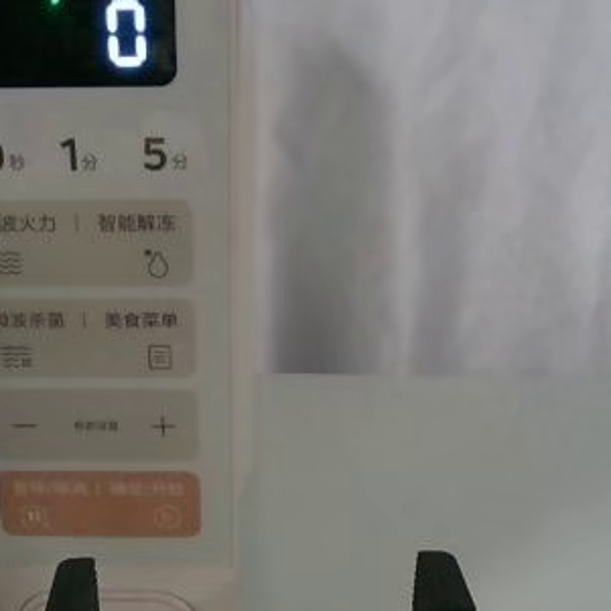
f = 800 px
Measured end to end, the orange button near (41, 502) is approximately 5.8 centimeters.
